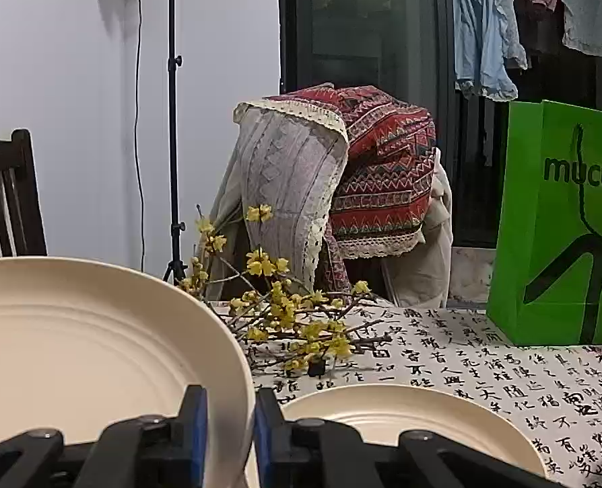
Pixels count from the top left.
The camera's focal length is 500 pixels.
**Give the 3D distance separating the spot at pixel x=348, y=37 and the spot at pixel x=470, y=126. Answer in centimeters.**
101.9 cm.

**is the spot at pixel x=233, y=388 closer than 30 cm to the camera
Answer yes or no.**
Yes.

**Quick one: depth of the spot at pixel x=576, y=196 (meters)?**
0.489 m.

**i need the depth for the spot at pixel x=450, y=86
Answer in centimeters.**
193.5 cm.

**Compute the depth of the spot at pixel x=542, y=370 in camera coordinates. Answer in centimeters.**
47.1 cm.

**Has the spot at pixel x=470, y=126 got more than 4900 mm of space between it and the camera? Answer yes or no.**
No.

